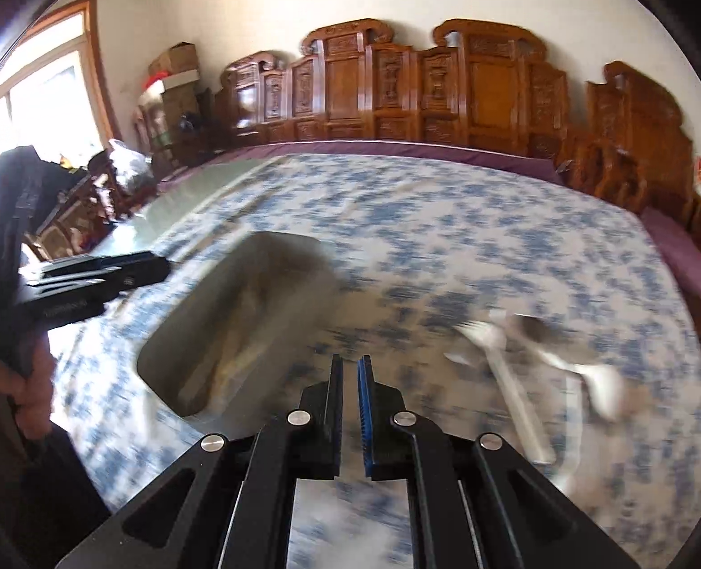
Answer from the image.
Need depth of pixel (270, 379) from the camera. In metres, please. 0.202 metres from the camera.
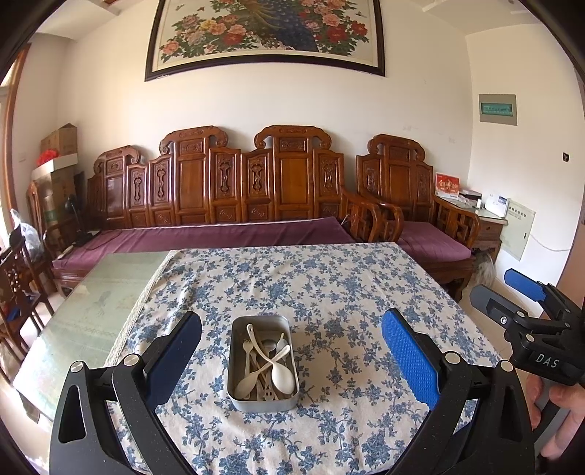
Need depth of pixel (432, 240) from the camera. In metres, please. 1.203 metres from the camera.
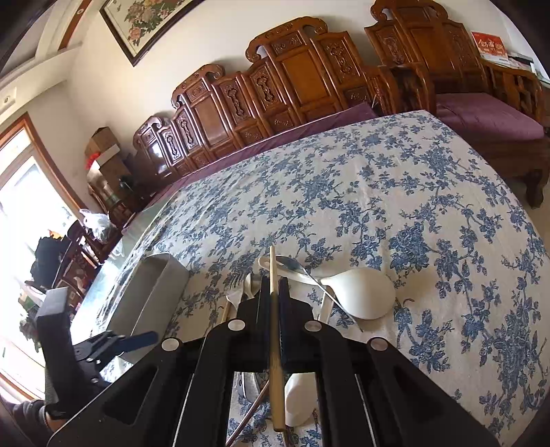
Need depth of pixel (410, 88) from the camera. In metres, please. 0.542 metres from the camera.
